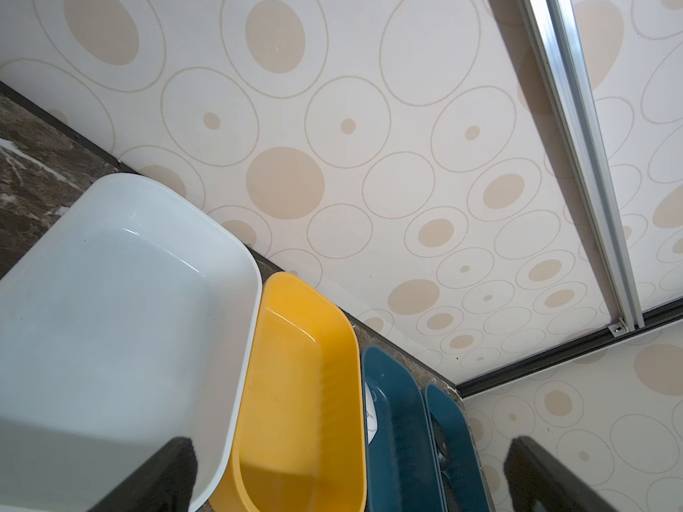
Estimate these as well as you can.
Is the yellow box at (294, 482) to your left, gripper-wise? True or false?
true

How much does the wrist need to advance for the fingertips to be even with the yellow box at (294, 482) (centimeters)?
14 centimeters along the approach axis.

